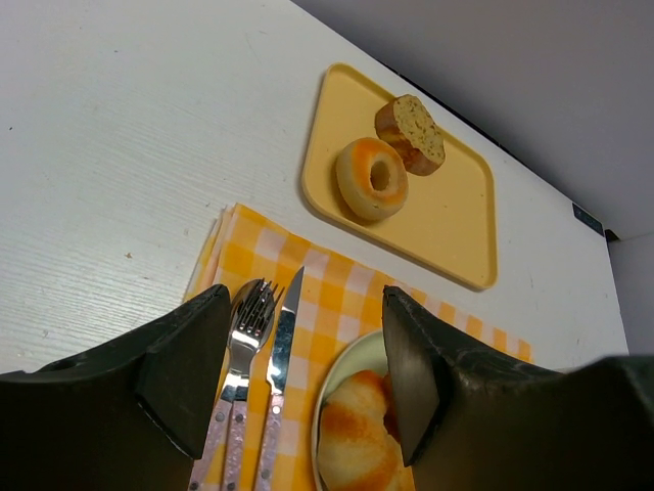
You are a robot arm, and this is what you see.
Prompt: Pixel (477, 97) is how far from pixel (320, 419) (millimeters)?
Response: 548 millimeters.

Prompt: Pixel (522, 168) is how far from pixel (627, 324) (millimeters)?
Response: 382 millimeters.

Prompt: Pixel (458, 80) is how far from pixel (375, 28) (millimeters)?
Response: 156 millimeters.

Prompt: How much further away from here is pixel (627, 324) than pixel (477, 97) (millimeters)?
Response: 136 millimeters.

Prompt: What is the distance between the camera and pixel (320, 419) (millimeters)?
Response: 338 millimeters.

